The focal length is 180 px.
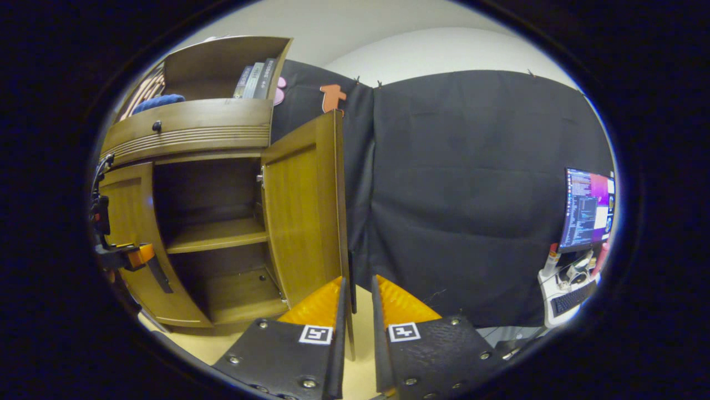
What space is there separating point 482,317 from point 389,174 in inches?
41.55

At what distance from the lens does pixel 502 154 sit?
21.25 inches

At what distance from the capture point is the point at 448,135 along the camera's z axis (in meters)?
0.70

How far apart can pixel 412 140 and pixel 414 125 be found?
0.338ft

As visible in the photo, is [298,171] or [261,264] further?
[261,264]

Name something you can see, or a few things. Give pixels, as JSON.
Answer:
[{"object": "lit monitor", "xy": [584, 208]}, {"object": "blue cloth", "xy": [158, 103]}]

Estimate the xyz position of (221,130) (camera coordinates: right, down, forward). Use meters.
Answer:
(-0.262, -0.164, 0.245)

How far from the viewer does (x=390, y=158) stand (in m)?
0.93

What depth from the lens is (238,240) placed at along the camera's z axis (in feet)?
1.03

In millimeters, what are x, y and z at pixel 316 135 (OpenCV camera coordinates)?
(-37, -74, 153)

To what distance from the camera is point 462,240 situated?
688 mm

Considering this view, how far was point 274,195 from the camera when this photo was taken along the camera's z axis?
26.8cm

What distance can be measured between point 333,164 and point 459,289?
0.92 m

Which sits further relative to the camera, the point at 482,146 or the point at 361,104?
the point at 361,104

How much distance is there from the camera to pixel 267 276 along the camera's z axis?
57.5cm

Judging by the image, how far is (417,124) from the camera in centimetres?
80.3

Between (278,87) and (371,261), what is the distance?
1.25 metres

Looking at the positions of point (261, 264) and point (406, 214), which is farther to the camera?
point (406, 214)
